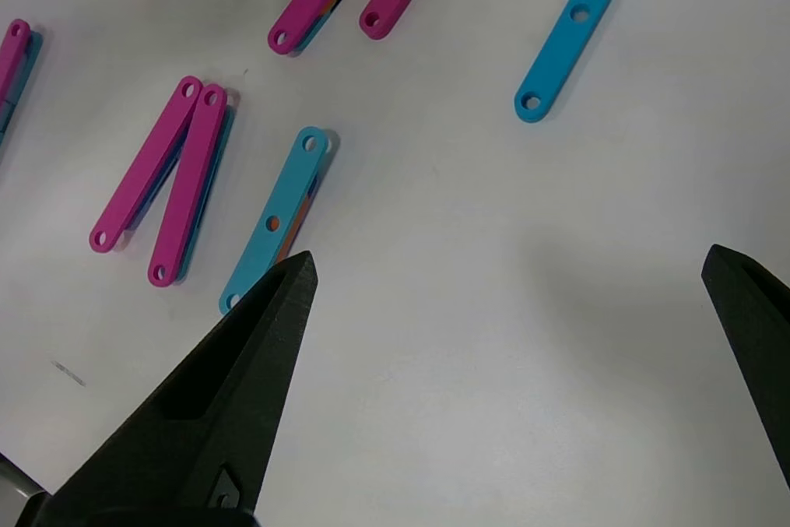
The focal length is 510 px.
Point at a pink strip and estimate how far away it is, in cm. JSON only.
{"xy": [171, 125], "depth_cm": 31.8}
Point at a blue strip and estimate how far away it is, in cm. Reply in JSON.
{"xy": [558, 55], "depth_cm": 25.4}
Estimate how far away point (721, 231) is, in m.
0.230
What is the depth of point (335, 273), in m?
0.284
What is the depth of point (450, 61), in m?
0.280
